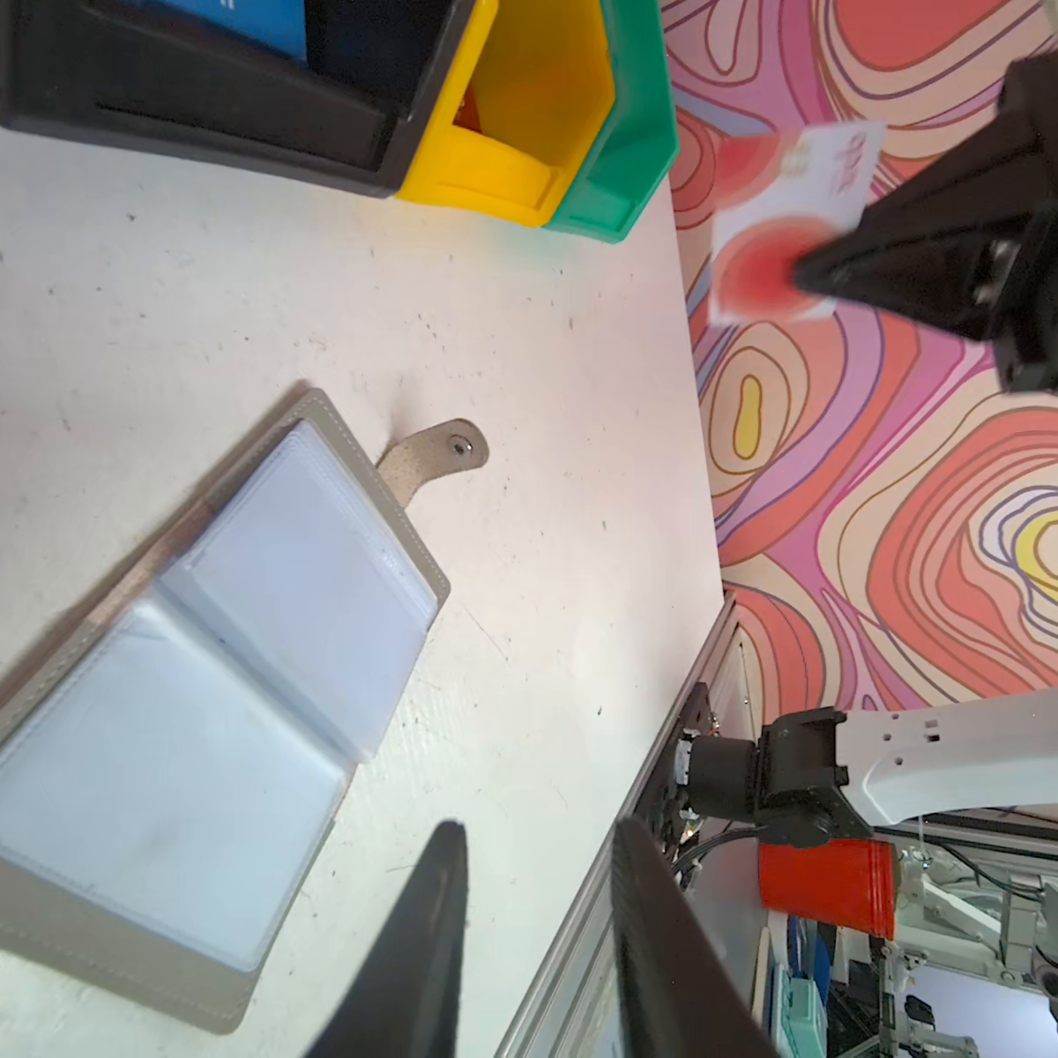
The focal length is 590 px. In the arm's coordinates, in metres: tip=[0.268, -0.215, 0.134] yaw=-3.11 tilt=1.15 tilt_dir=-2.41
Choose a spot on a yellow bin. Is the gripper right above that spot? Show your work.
Yellow bin: at (532, 63)
Where the gripper would land: (138, 773)
Error right in the picture ≈ 0.129 m
Error up in the picture ≈ 0.289 m
Picture right, in the arm's axes = (cos(yaw), sin(yaw)) = (cos(-3.11), sin(-3.11)) = (-1.000, -0.032)
Picture up, in the arm's axes = (-sin(yaw), cos(yaw)) = (0.032, -1.000)
Move = error right × picture right + error up × picture up = 0.129 × (-1.000, -0.032) + 0.289 × (0.032, -1.000) = (-0.120, -0.293) m
New position = tip + move = (0.268, -0.215) + (-0.120, -0.293) = (0.148, -0.508) m
Distance to move = √((-0.120)² + (-0.293)²) = 0.317 m
Lined up (within 0.02 m)? 0.317 ≥ 0.02, so no
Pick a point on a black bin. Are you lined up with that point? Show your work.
Black bin: at (132, 75)
Where the gripper would land: (138, 773)
Error right in the picture ≈ -0.032 m
Error up in the picture ≈ 0.151 m
Picture right, in the arm's axes = (cos(yaw), sin(yaw)) = (cos(-3.11), sin(-3.11)) = (-1.000, -0.032)
Picture up, in the arm's axes = (-sin(yaw), cos(yaw)) = (0.032, -1.000)
Move = error right × picture right + error up × picture up = -0.032 × (-1.000, -0.032) + 0.151 × (0.032, -1.000) = (0.037, -0.150) m
New position = tip + move = (0.268, -0.215) + (0.037, -0.150) = (0.305, -0.365) m
Distance to move = √(0.037² + (-0.150)²) = 0.154 m
Lined up (within 0.02 m)? 0.154 ≥ 0.02, so no
